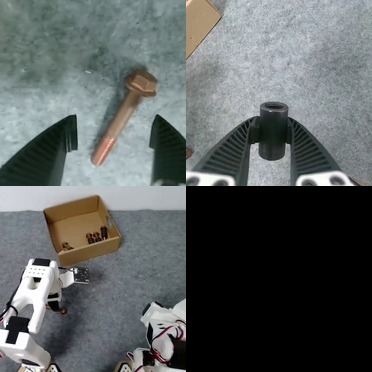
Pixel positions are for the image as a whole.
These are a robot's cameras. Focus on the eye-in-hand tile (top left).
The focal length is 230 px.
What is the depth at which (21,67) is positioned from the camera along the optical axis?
136mm

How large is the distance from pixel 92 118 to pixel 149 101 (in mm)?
39

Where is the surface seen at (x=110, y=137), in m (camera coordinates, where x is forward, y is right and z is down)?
(0.149, 0.011, 0.029)

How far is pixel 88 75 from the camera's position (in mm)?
140

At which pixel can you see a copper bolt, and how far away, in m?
[124,113], 0.140 m

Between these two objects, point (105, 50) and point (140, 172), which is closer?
point (105, 50)

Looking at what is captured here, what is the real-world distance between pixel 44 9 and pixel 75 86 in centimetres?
4.9

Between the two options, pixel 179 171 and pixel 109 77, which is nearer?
pixel 179 171

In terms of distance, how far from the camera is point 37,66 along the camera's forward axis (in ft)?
0.45

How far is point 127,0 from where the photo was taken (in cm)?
12.1

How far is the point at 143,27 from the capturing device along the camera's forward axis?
0.13 metres

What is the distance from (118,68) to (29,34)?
0.06m

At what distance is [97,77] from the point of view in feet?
0.46

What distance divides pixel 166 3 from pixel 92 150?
10.8 centimetres

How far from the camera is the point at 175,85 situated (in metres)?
0.14

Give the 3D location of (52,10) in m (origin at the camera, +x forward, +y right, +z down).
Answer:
(0.122, -0.022, -0.045)

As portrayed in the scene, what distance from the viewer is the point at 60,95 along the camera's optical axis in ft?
0.48

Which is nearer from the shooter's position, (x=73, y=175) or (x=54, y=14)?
(x=54, y=14)
